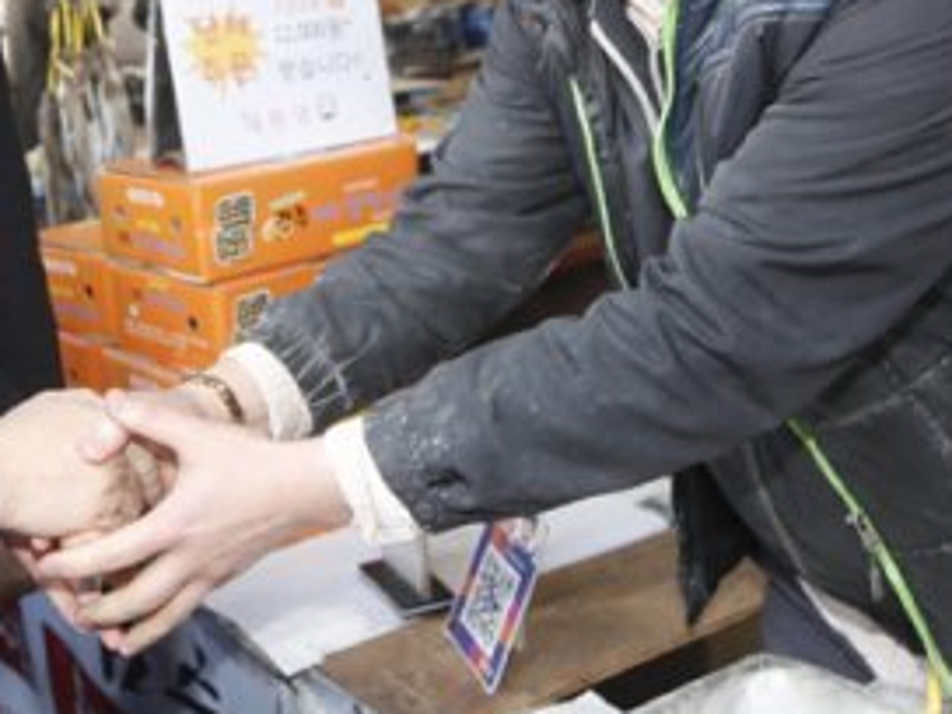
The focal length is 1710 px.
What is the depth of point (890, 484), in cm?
105.2
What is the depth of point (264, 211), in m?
2.013
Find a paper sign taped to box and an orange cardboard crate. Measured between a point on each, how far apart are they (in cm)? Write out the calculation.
Paper sign taped to box: at (274, 57), depth ≈ 211.7 cm
Orange cardboard crate: at (253, 208), depth ≈ 199.7 cm
Offset across the image ≈ 18.6 cm
Depth offset = 211.7 - 199.7 = 12.0 cm
Straight-line distance = √(offset across the image² + depth offset²) = √(18.6² + 12.0²) = 22.1 cm
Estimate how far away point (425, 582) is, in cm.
147.8
